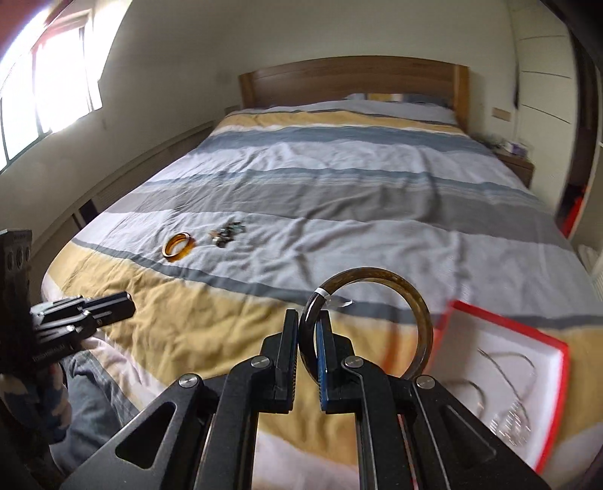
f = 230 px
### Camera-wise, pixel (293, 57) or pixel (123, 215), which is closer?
Pixel (123, 215).

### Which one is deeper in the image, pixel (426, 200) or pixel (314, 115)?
Pixel (314, 115).

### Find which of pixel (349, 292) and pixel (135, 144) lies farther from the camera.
Pixel (135, 144).

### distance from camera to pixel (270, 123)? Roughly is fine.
~1.3 meters.

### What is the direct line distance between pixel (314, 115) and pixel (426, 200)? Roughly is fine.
~1.1 meters.

